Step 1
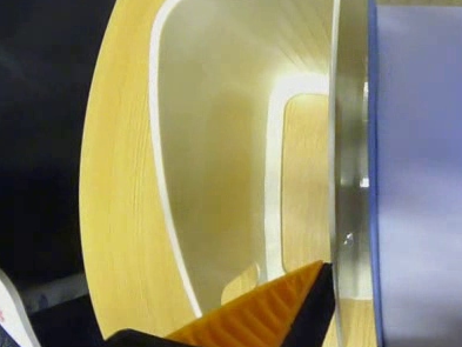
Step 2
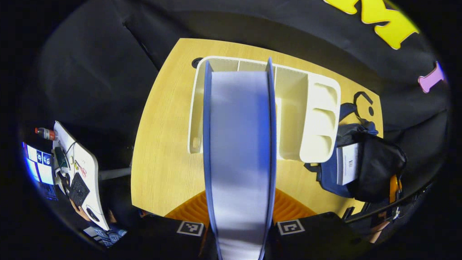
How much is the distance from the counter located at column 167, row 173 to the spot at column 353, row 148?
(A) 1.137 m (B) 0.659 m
(B) 0.659 m
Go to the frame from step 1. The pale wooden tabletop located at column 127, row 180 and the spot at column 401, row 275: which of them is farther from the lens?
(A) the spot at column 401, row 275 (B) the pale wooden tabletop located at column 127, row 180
(B) the pale wooden tabletop located at column 127, row 180
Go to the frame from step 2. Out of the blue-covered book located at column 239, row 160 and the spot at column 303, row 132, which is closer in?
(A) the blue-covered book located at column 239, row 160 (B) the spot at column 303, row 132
(A) the blue-covered book located at column 239, row 160
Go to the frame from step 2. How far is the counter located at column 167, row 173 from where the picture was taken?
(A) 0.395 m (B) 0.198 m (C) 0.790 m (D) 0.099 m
(A) 0.395 m
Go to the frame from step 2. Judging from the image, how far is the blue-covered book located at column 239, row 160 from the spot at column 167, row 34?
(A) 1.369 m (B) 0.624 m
(B) 0.624 m
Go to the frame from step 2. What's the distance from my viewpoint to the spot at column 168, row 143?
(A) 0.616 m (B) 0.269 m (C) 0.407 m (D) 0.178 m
(C) 0.407 m
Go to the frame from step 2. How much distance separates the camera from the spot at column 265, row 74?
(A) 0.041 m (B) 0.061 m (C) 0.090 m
(C) 0.090 m
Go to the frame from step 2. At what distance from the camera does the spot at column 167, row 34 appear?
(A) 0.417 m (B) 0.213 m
(A) 0.417 m
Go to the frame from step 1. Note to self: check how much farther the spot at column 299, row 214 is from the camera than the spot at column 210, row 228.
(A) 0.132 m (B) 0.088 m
(B) 0.088 m
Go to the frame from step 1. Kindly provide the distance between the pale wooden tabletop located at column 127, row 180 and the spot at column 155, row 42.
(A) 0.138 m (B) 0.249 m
(B) 0.249 m
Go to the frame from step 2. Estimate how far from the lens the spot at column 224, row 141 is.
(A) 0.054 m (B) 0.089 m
(B) 0.089 m
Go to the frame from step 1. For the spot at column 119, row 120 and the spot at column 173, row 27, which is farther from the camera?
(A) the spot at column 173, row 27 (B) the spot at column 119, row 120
(B) the spot at column 119, row 120
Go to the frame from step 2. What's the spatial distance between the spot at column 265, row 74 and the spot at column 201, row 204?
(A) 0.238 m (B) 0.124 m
(B) 0.124 m
